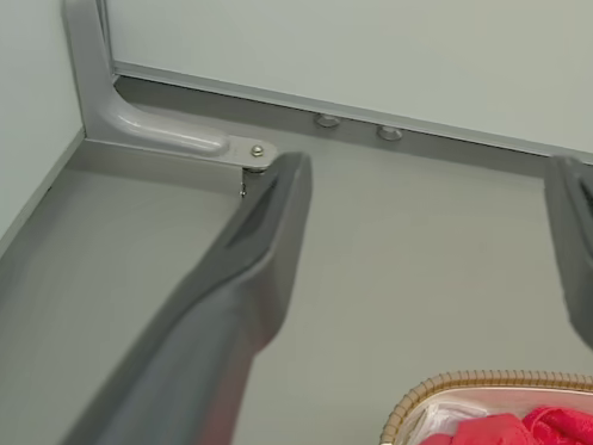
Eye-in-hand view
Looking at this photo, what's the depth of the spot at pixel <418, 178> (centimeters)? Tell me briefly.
Relative to the camera, the spot at pixel <418, 178> sits at a depth of 79.6 centimeters.

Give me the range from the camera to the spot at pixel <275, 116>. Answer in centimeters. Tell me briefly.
The spot at pixel <275, 116> sits 85.6 centimeters from the camera.

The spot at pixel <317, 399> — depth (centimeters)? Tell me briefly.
The spot at pixel <317, 399> sits 58.8 centimeters from the camera.

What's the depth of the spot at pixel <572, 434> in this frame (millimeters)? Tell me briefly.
The estimated depth of the spot at pixel <572, 434> from the camera is 451 millimeters.

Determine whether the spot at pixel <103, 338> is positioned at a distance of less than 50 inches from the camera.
yes

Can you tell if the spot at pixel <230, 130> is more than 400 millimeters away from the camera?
yes

